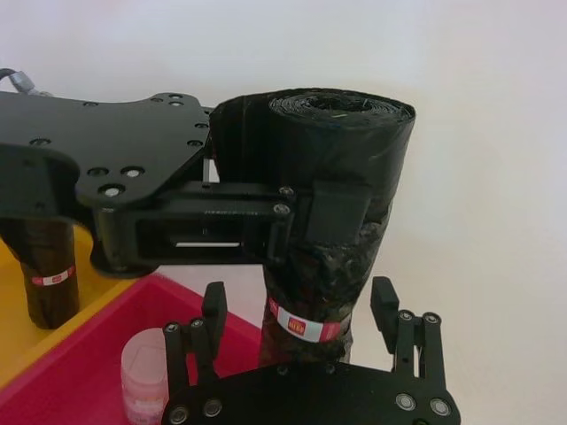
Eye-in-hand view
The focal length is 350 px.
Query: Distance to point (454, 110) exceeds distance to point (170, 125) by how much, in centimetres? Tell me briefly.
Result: Point (454, 110) is more remote from the camera than point (170, 125) by 8.5 cm.
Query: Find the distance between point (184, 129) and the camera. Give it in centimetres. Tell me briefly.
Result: From the lens, point (184, 129) is about 11.9 cm away.
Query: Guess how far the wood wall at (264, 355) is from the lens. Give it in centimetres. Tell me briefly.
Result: I can't find the wood wall in this picture.
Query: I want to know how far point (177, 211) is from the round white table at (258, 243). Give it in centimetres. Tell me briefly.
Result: I don't see a round white table.
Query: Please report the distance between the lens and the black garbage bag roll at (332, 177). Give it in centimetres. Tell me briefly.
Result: The camera sees the black garbage bag roll at (332, 177) at a depth of 10.2 cm.
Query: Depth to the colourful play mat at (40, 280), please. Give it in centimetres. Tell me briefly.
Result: I don't see any colourful play mat in this image.
